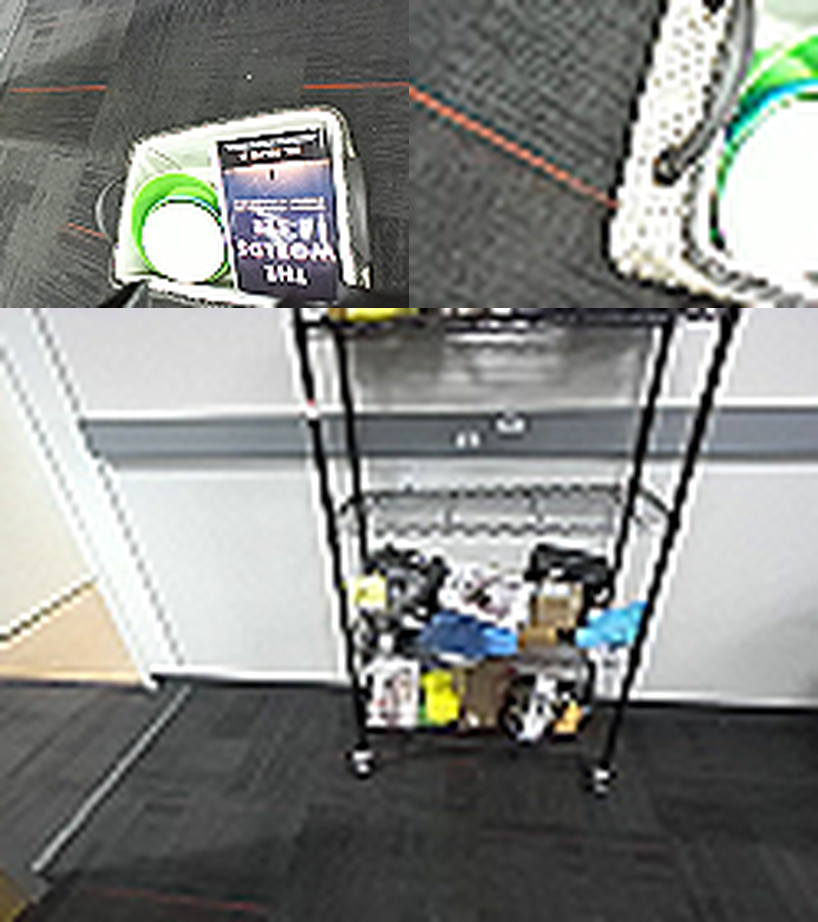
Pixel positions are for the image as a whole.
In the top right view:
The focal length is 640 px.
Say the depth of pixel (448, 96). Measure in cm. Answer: Its depth is about 52.9 centimeters.
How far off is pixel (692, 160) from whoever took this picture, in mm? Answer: It's about 407 millimeters away.
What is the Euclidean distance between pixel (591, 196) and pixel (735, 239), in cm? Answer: Somewhere around 14.0 centimeters.
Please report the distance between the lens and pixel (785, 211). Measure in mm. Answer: I'd say 484 millimeters.
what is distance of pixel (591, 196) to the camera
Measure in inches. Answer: About 22.1 inches.
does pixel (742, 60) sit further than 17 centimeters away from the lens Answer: Yes.
